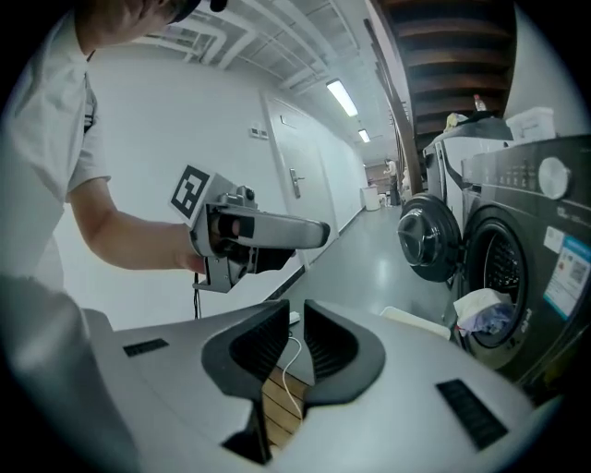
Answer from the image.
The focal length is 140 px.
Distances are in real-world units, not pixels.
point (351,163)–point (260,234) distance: 4.4 m
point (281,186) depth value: 1.4 m
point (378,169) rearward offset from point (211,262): 4.6 m
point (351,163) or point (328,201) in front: Point (328,201)
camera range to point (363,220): 3.2 m
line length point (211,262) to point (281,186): 1.3 m
